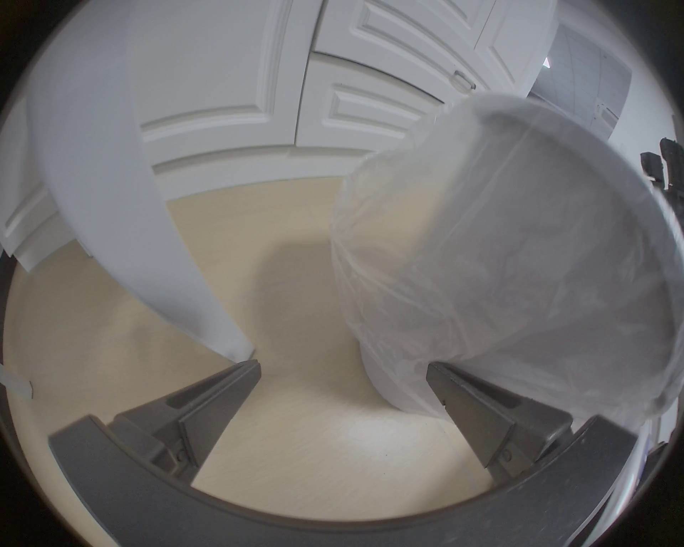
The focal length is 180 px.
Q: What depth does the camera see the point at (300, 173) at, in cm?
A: 38.9
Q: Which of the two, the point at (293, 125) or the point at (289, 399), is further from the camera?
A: point at (293, 125)
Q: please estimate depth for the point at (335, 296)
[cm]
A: 24.7
